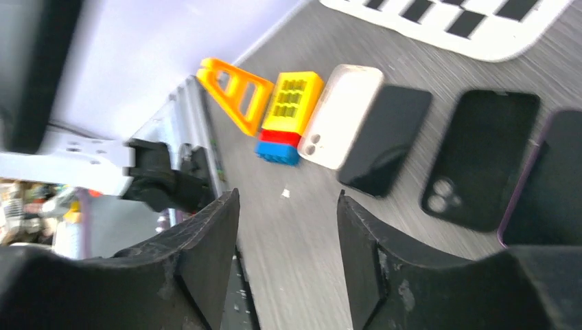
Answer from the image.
Looking through the camera, the purple-edged phone at (542,219) is about 26.0 cm away.
The off-center distance of the purple-edged phone at (542,219) from the gripper centerline is 22.4 cm right.
